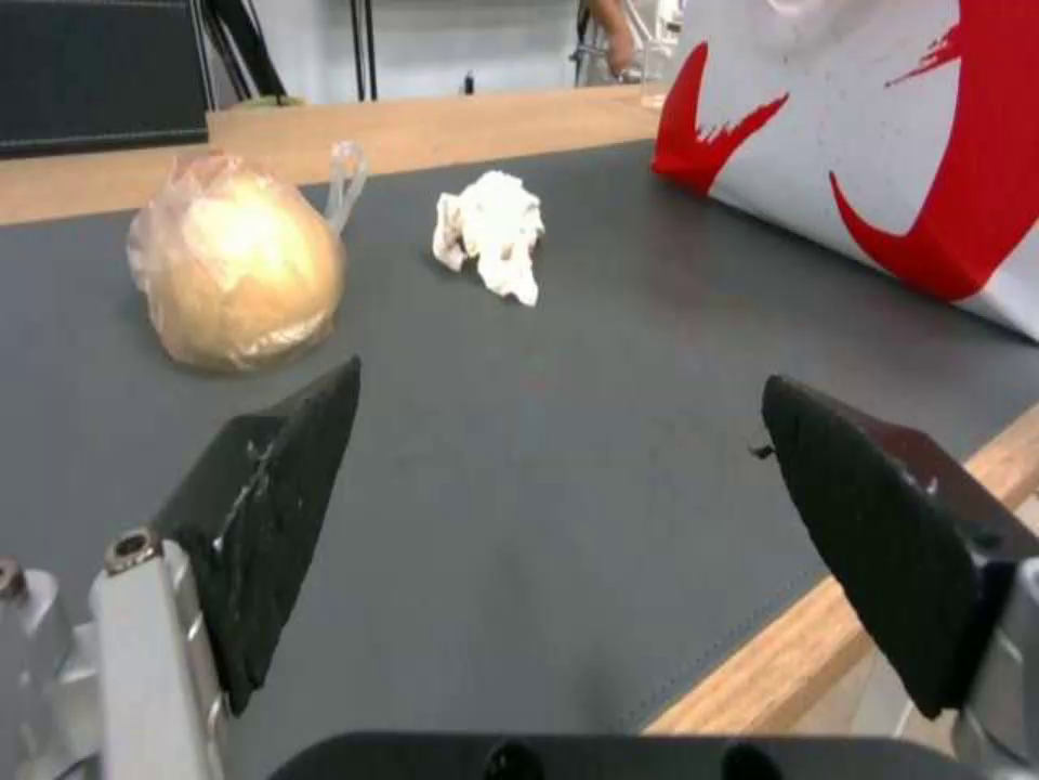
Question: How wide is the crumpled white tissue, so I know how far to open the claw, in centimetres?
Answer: Close to 6.5 cm.

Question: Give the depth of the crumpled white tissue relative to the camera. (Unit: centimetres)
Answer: The camera is 29.9 cm from the crumpled white tissue.

